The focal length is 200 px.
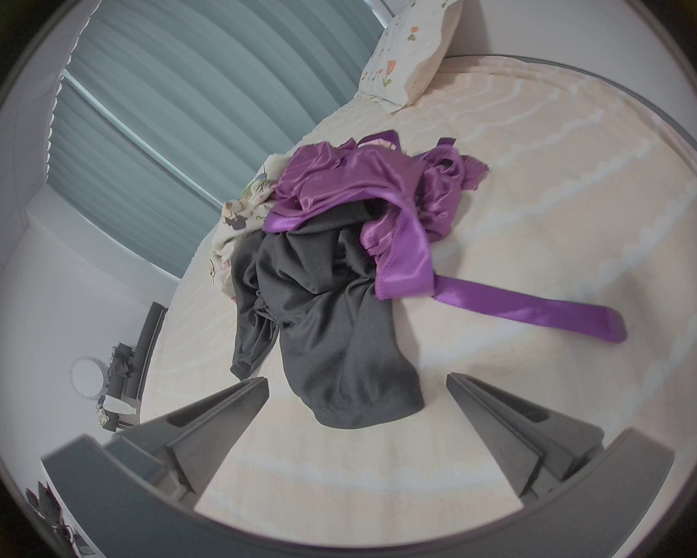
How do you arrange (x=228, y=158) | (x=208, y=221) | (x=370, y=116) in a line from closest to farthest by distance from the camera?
(x=370, y=116) → (x=228, y=158) → (x=208, y=221)

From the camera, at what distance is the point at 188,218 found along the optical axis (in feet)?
5.178

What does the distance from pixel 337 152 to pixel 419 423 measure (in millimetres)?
297

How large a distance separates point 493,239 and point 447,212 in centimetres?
4.2

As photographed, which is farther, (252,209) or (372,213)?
(252,209)

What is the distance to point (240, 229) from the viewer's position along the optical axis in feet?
0.739

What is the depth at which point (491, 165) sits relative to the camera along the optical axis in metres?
0.159

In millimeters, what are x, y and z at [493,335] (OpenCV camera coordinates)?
(89, 35, 101)

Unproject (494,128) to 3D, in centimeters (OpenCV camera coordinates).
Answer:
(18.8, -19.7, 17.8)

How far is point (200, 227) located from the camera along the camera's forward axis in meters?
1.691

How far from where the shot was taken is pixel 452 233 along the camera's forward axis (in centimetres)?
15.1

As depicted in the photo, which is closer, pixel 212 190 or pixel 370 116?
pixel 370 116

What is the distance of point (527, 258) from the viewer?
4.19 inches

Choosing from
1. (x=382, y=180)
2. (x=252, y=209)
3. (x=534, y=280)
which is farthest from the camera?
(x=252, y=209)

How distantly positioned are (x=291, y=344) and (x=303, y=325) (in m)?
0.024

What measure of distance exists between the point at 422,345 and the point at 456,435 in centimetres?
6.2

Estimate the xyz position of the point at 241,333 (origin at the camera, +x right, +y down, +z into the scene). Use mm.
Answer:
(-150, 76, 251)

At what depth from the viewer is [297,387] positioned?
155 mm

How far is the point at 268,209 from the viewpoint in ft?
0.819

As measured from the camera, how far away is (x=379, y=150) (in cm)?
16.6

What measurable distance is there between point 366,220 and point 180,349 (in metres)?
0.699

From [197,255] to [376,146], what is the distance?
147.8cm

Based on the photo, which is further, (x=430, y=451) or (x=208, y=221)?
(x=208, y=221)
